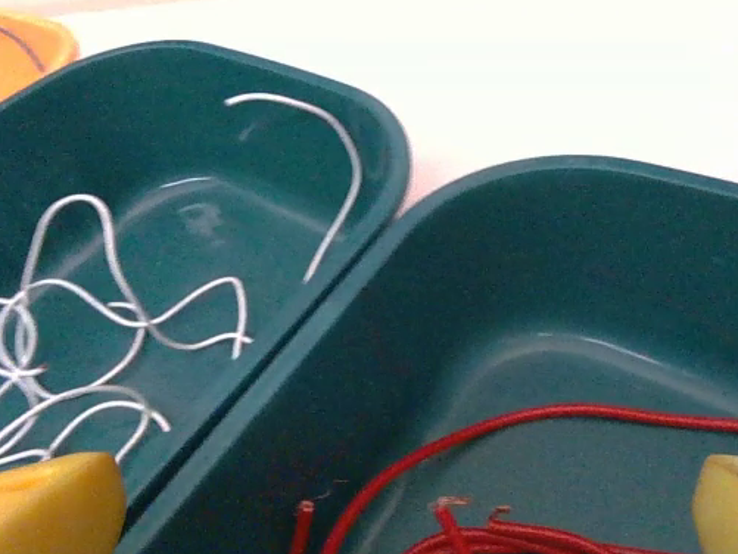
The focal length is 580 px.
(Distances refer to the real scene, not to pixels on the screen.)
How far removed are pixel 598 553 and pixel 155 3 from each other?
1.541 feet

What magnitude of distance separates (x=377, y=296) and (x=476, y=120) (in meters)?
0.163

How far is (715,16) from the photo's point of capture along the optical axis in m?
0.295

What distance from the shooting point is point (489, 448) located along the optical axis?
6.55 inches

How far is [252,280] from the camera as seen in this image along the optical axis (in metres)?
0.226

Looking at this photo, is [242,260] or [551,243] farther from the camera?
[242,260]

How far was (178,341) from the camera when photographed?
0.702 feet

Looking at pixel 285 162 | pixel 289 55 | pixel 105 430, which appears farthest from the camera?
pixel 289 55

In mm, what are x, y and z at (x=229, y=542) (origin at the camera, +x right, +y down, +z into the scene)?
(-30, 56, 123)

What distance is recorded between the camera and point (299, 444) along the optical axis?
0.133m

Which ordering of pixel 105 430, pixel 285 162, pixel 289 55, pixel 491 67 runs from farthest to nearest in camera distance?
1. pixel 289 55
2. pixel 491 67
3. pixel 285 162
4. pixel 105 430

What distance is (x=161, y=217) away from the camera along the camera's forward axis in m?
0.258

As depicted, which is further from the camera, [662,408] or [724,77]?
[724,77]

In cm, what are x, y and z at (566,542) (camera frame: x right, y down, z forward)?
(4.9, 6.6, 14.0)

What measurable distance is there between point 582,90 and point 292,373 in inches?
8.74

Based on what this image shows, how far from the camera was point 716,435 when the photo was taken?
15.5 cm

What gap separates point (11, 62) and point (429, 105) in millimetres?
222

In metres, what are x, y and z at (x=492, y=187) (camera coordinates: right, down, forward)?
(0.032, -0.023, 0.150)

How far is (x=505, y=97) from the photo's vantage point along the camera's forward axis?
0.281 meters

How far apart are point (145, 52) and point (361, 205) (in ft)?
0.349

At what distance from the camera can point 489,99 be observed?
0.926ft

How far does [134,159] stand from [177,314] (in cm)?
7.7

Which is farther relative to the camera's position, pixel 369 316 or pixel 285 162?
pixel 285 162
